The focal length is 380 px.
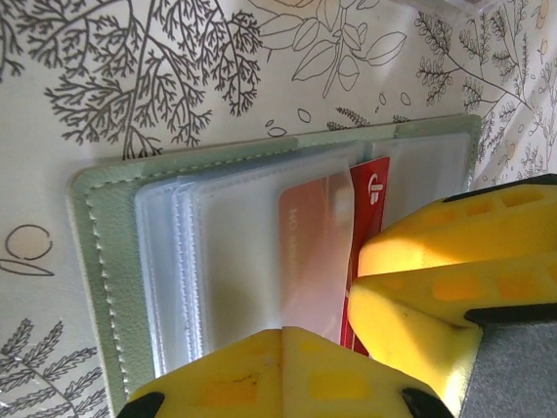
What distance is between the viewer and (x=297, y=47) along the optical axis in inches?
3.87

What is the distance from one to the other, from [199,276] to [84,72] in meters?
0.050

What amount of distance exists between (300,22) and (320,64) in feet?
0.041

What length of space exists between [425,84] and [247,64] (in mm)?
78

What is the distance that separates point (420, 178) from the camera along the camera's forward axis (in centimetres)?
15.0

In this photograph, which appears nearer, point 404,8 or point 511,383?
point 511,383

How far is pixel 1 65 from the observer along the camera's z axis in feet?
0.203

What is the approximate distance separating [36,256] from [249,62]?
0.062m

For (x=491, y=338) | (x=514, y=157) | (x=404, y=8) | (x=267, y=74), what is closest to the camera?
(x=491, y=338)

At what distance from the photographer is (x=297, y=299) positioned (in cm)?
11.3

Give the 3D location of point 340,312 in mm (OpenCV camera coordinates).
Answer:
(21, 35, 129)

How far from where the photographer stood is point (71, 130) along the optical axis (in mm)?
71

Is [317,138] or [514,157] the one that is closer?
[317,138]

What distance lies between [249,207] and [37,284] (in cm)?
4.8

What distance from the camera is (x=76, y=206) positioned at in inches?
2.94

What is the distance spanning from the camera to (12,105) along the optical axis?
0.211 feet

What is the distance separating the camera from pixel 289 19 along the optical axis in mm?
95

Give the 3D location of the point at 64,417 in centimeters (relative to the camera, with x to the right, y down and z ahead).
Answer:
(-4.8, 4.7, 8.5)

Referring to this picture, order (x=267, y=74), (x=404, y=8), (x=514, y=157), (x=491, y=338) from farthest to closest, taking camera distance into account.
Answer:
1. (x=514, y=157)
2. (x=404, y=8)
3. (x=267, y=74)
4. (x=491, y=338)

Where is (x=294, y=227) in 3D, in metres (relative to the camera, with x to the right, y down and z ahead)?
(0.004, 0.005, 0.106)

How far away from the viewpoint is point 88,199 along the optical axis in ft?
0.247

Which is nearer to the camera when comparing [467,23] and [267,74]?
[267,74]

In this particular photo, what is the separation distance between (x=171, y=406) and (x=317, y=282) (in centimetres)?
6.5
